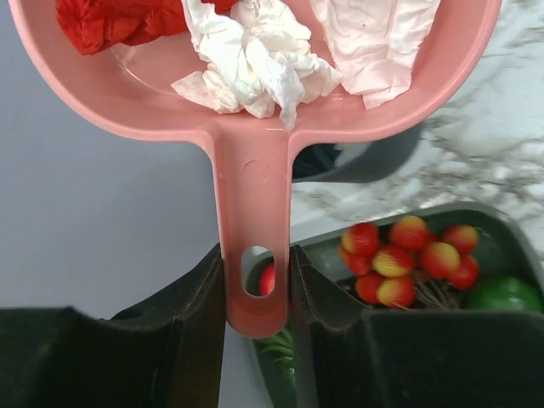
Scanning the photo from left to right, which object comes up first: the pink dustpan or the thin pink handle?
The pink dustpan.
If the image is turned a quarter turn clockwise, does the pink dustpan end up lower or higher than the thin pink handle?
Higher.
